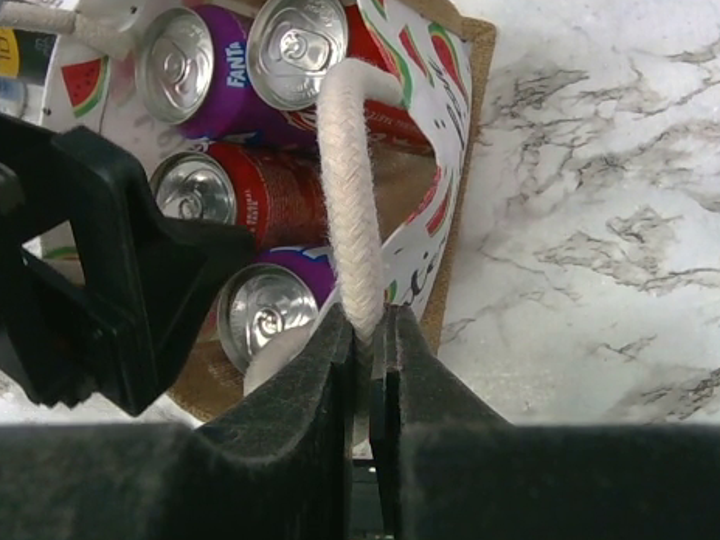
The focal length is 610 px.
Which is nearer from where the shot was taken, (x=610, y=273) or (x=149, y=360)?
(x=149, y=360)

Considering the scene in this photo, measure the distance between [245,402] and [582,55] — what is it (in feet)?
0.962

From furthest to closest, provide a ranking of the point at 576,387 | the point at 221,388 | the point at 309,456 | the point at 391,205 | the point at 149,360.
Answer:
the point at 391,205, the point at 576,387, the point at 221,388, the point at 149,360, the point at 309,456

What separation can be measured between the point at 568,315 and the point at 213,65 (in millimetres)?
219

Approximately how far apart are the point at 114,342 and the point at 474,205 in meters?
0.220

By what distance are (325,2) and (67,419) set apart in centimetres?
41.0

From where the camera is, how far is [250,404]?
0.291 feet

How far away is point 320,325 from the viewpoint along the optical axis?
0.426 ft

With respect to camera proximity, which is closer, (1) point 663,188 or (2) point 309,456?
(2) point 309,456

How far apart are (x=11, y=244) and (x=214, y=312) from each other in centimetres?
13.6

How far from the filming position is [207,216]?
284mm

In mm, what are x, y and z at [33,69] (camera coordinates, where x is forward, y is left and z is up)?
(429, 227, 140)

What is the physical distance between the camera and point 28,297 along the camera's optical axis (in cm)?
17.1

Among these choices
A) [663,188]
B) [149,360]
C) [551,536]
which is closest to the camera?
[551,536]

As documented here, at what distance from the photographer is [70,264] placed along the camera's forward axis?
0.911 ft

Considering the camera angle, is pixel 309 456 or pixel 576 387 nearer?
pixel 309 456

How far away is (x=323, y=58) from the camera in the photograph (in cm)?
24.4

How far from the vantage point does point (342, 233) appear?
122mm

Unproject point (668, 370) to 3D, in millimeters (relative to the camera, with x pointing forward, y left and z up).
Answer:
(305, -158, -51)

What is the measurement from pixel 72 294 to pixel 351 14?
0.476 ft

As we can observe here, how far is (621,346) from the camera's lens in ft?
1.033

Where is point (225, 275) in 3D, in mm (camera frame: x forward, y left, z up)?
(247, 53, -2)

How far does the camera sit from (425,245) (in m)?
0.222
